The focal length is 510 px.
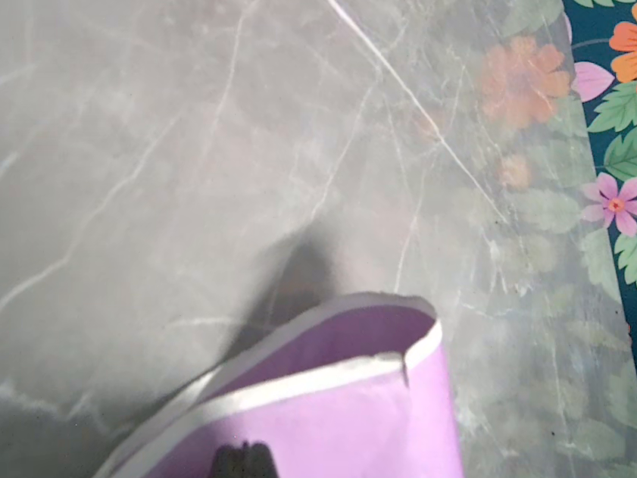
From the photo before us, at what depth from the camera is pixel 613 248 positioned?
0.557 metres

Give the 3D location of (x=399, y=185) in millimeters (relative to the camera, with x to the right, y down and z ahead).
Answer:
(24, -16, 164)

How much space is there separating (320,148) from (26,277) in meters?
0.079

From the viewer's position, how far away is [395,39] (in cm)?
17.0

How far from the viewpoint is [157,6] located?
0.090 meters

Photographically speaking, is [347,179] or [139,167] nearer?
[139,167]

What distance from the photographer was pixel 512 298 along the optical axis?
0.802ft

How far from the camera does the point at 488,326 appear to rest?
8.58 inches

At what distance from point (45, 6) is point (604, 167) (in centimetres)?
56.4

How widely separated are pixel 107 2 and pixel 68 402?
62 mm

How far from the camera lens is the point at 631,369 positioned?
48.4cm

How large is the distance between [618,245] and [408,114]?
465mm

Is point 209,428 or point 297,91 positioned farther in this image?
point 297,91

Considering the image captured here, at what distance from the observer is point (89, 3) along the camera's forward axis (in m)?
0.079

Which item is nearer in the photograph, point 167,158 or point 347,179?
point 167,158

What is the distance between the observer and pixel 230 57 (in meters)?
0.105

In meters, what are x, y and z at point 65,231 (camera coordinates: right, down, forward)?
(-0.040, -0.001, 0.075)
